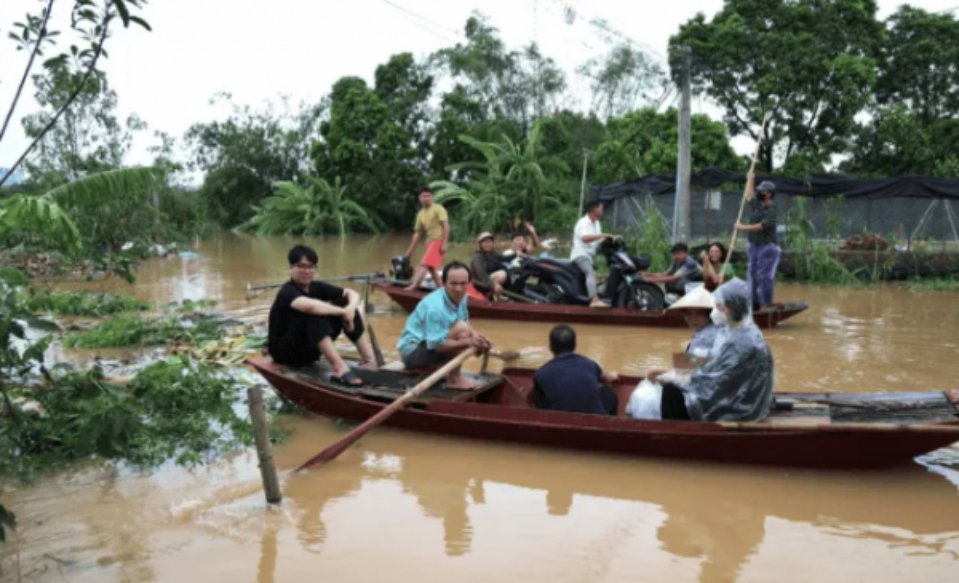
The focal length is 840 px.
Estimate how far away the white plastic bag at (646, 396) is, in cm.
572.7
